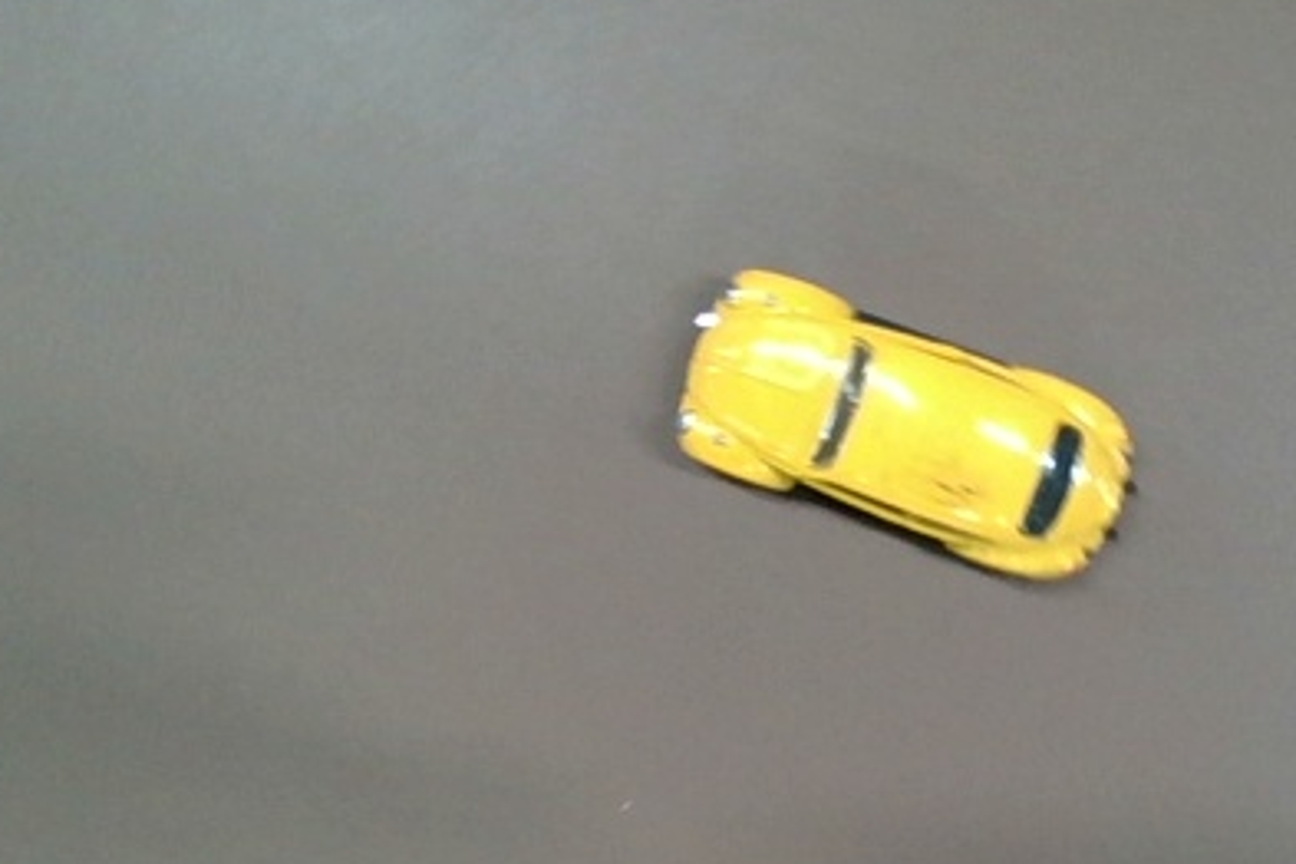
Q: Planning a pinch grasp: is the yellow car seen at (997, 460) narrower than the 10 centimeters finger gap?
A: Yes.
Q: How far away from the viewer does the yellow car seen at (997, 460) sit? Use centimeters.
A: 27.8
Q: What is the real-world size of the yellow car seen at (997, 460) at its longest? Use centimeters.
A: 10.4
